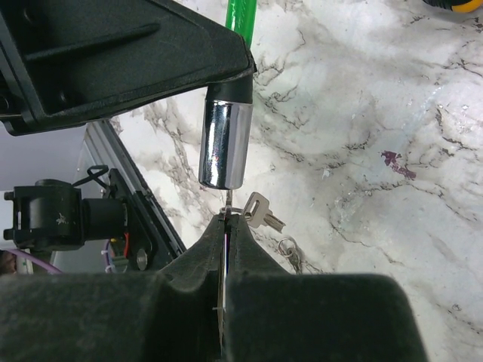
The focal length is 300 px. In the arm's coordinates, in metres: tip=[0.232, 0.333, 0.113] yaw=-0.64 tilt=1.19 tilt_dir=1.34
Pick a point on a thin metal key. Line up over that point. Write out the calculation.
Thin metal key: at (257, 214)
Where the gripper would land: (331, 221)
Gap right in the picture ~ 0.005 m (measured parallel to the ground, though from here the point appears left of the landing spot)
Gap up in the picture ~ 0.003 m
Picture right, in the arm's axes = (cos(yaw), sin(yaw)) = (cos(-0.64), sin(-0.64)) = (0.802, -0.597)
Picture up, in the arm's axes = (-sin(yaw), cos(yaw)) = (0.597, 0.802)
Move = gap right * picture right + gap up * picture up = 0.005 * (0.802, -0.597) + 0.003 * (0.597, 0.802) = (0.006, -0.001) m
Target = tip + move = (0.232, 0.333) + (0.006, -0.001) = (0.238, 0.332) m
Distance to move = sqrt(0.006**2 + (-0.001)**2) = 0.006 m
Lined up already (within 0.02 m)? 0.006 < 0.02, so yes
